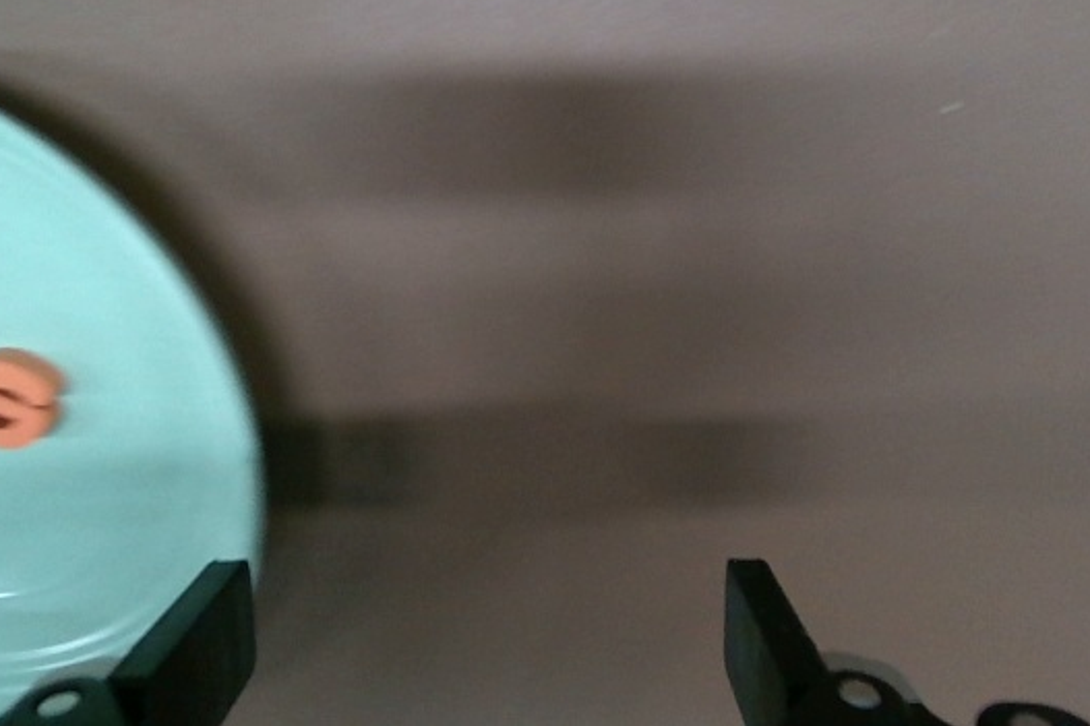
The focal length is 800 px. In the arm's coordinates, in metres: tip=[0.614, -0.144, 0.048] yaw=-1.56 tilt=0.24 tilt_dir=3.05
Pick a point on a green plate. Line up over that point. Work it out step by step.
Green plate: pixel (27, 563)
Spot straight below the gripper: (508, 442)
Gap right in the picture: about -0.133 m
Gap up in the picture: about -0.034 m
Picture right, in the arm's axes = (cos(yaw), sin(yaw)) = (cos(-1.56), sin(-1.56)) = (0.011, -1.000)
Picture up, in the arm's axes = (-sin(yaw), cos(yaw)) = (1.000, 0.011)
Move = gap right * picture right + gap up * picture up = -0.133 * (0.011, -1.000) + (-0.034) * (1.000, 0.011) = (-0.035, 0.133) m
New position = tip + move = (0.614, -0.144) + (-0.035, 0.133) = (0.579, -0.011) m
Distance to move = sqrt((-0.035)^2 + 0.133^2) = 0.138 m
Lined up before the move (within 0.02 m)? 0.138 >= 0.02, so no
